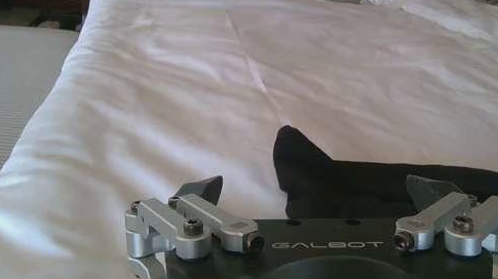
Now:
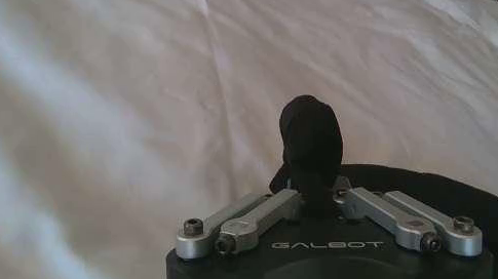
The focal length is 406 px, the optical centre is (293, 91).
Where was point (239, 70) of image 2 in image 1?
[298, 125]
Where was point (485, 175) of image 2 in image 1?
[495, 161]
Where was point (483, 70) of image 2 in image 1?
[495, 77]
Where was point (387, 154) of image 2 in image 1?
[412, 159]
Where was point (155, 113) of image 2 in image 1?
[255, 162]
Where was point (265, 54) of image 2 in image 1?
[312, 110]
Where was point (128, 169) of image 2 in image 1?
[251, 194]
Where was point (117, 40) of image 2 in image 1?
[218, 124]
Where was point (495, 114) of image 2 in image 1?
out of view
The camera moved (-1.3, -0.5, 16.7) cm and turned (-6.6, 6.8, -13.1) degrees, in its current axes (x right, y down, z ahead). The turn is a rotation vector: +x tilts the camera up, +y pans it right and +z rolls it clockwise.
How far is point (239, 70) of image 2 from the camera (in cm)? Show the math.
In image 1: (298, 125)
Lens distortion: small
Without the rotation = (298, 125) rotated by (6.6, -6.8, 13.1) degrees = (248, 73)
Parallax in x = 248 - 239 = 9 px, too small to triangulate
Depth by eye ≈ 34.4 cm
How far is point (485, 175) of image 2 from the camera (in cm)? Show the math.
In image 1: (495, 161)
Lens distortion: small
Without the rotation = (495, 161) rotated by (6.6, -6.8, 13.1) degrees = (421, 147)
Parallax in x = 421 - 485 = -64 px
Pixels from centre = 421 - 293 = 128 px
Depth = (focal length × move right - pixels from centre × move ahead) / parallax = (406 × (-1.3) - 128 × 16.7) / (-64) = (-527.8 - 2137.6) / (-64) = -2665.4 / (-64) = 41.6 cm
